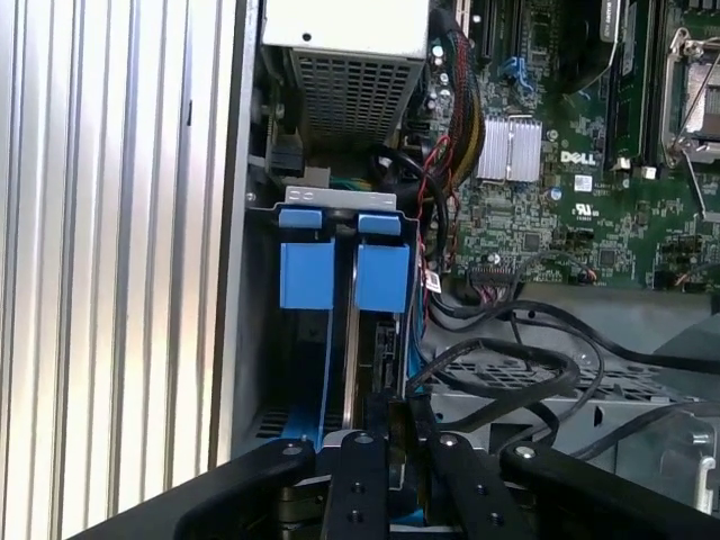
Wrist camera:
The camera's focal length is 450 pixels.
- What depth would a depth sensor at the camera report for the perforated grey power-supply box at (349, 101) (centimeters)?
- Approximately 21 cm.
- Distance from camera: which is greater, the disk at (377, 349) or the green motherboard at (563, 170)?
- The green motherboard.
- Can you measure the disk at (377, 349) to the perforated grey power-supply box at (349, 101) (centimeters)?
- Approximately 12 cm.
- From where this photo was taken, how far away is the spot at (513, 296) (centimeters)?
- Approximately 33 cm.
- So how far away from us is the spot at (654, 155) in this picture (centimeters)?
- Approximately 32 cm.
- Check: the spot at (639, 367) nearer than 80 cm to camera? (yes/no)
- Yes.
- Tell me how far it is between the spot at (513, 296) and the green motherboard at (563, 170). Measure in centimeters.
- Approximately 10 cm.
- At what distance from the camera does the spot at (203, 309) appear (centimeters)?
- Approximately 32 cm.
